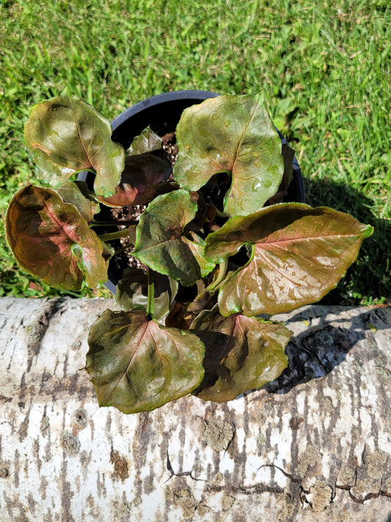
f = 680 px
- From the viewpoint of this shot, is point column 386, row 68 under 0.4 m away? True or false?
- False.
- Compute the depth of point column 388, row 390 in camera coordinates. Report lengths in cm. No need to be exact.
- ~51 cm.
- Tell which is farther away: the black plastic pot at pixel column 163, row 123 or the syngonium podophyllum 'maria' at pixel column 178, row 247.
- The black plastic pot.
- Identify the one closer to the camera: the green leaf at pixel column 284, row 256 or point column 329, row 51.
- The green leaf at pixel column 284, row 256.
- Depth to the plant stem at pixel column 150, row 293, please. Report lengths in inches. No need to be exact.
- ~20 in.
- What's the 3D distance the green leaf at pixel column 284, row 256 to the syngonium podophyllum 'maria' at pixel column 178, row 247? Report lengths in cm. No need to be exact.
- ~8 cm.
